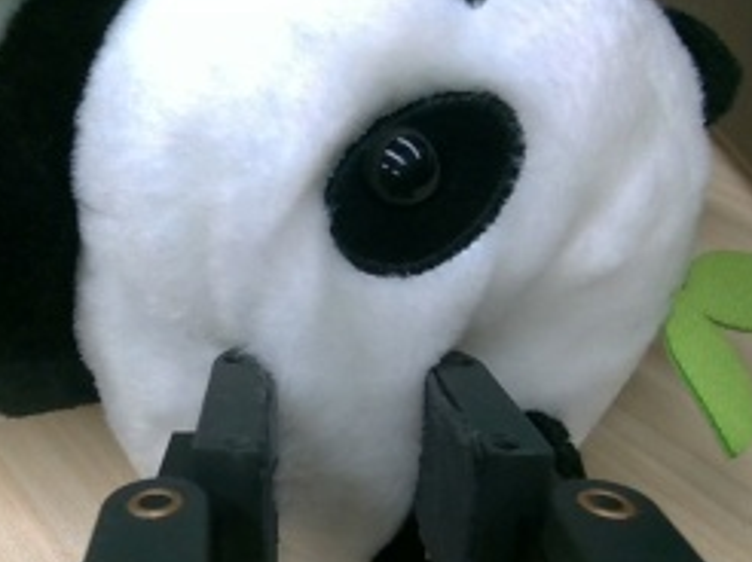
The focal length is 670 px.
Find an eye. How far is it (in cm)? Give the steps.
Pixel: (423, 178)
Edge pixels: (347, 258), (503, 103)
Size in the image = √((503 - 347)² + (258 - 103)²) = 220 px
True size ≈ 3.5 cm
Distance from the camera = focal length · true size / size in the image = 670 · 3.5 / 220 = 10.7 cm
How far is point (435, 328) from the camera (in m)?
0.11
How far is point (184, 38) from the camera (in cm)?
10.0
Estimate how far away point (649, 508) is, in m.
0.07
